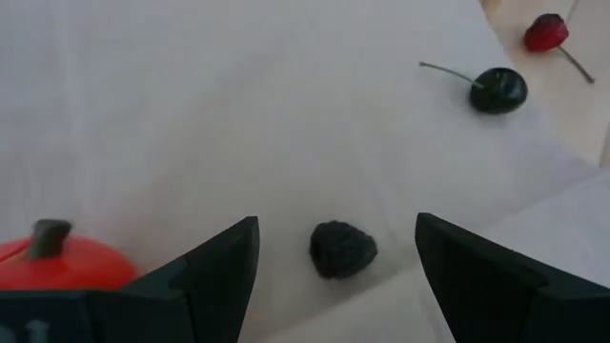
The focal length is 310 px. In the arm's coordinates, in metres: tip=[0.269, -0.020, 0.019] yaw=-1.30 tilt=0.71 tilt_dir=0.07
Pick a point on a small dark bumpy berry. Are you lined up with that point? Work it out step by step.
Small dark bumpy berry: pixel (341, 247)
Spot straight below the gripper: (325, 236)
Gap right in the picture ≈ 0.006 m
Gap up in the picture ≈ -0.005 m
Picture right, in the arm's axes = (cos(yaw), sin(yaw)) = (cos(-1.30), sin(-1.30)) = (0.267, -0.964)
Picture up, in the arm's axes = (-sin(yaw), cos(yaw)) = (0.964, 0.267)
Move = gap right × picture right + gap up × picture up = 0.006 × (0.267, -0.964) + (-0.005) × (0.964, 0.267) = (-0.003, -0.007) m
Goal = tip + move = (0.269, -0.020) + (-0.003, -0.007) = (0.266, -0.027) m
Length of the move = √((-0.003)² + (-0.007)²) = 0.008 m
Lined up (within 0.02 m)? 0.008 < 0.02, so yes
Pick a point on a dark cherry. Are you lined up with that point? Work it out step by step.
Dark cherry: pixel (498, 90)
Spot straight below the gripper: (325, 236)
Gap right in the picture ≈ 0.088 m
Gap up in the picture ≈ 0.073 m
Picture right, in the arm's axes = (cos(yaw), sin(yaw)) = (cos(-1.30), sin(-1.30)) = (0.267, -0.964)
Picture up, in the arm's axes = (-sin(yaw), cos(yaw)) = (0.964, 0.267)
Move = gap right × picture right + gap up × picture up = 0.088 × (0.267, -0.964) + 0.073 × (0.964, 0.267) = (0.094, -0.065) m
Goal = tip + move = (0.269, -0.020) + (0.094, -0.065) = (0.363, -0.085) m
Length of the move = √(0.094² + (-0.065)²) = 0.114 m
Lined up (within 0.02 m)? 0.114 ≥ 0.02, so no
